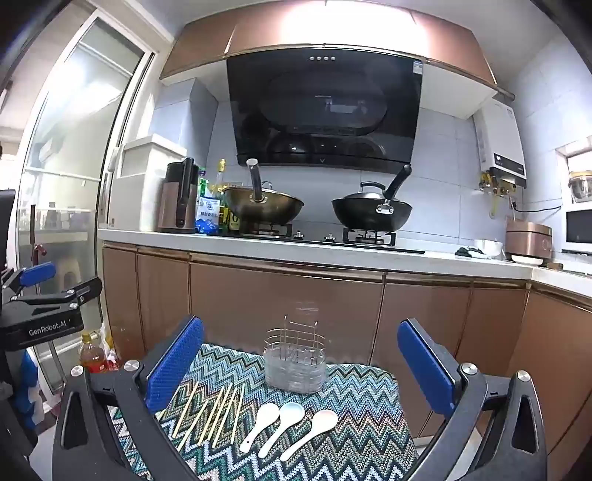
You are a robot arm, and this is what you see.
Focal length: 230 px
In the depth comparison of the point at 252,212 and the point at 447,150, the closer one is the point at 252,212.
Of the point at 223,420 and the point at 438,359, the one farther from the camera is the point at 223,420.
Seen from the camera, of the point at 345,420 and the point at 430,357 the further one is the point at 345,420.
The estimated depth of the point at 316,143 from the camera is 40.0 inches.
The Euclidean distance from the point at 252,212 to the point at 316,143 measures 19.4 inches.
